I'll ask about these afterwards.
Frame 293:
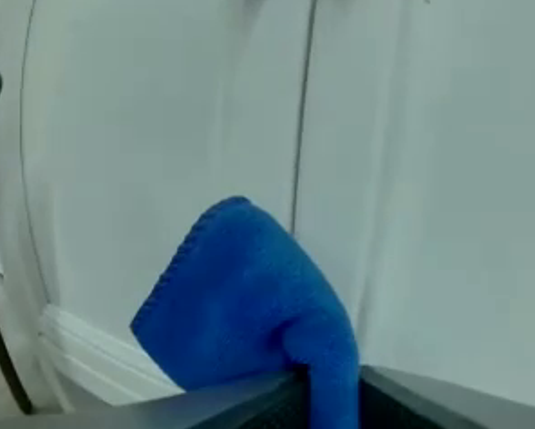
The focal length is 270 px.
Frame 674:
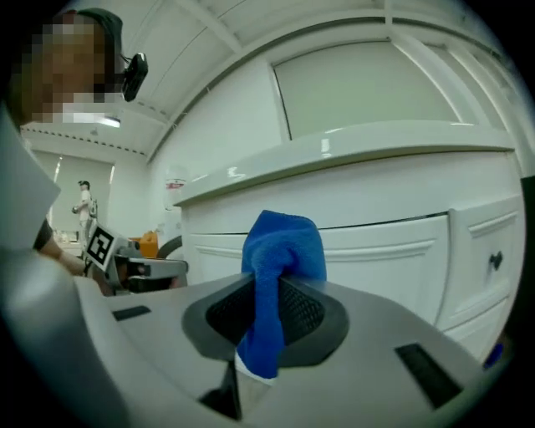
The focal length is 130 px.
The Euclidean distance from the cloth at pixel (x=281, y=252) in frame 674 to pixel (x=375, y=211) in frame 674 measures 153 mm.
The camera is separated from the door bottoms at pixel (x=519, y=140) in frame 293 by 70 mm.
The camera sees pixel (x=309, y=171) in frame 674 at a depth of 189 mm.
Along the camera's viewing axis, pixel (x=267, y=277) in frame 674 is 94 mm out.
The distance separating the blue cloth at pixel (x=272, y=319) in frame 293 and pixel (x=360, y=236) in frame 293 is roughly 48 mm.
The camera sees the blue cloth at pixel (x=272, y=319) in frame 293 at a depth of 102 mm.
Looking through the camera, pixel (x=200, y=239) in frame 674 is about 308 mm away.
